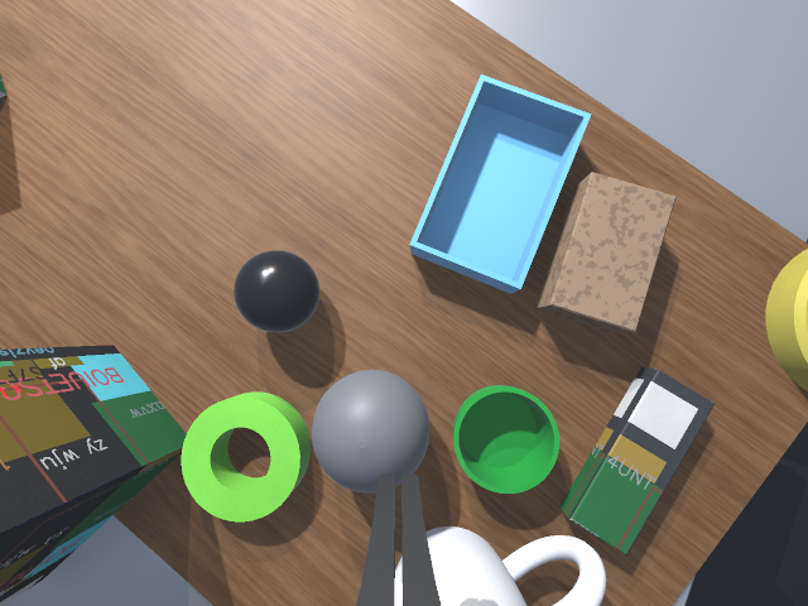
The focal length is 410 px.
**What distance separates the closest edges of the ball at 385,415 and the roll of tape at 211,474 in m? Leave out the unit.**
0.013

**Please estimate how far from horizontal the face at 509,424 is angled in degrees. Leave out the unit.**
0

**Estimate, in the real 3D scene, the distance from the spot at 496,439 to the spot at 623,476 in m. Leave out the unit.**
0.062

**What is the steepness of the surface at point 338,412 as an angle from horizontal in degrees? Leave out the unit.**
37

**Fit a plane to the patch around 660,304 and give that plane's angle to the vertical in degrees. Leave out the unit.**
90

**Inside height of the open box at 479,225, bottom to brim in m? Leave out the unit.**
0.021

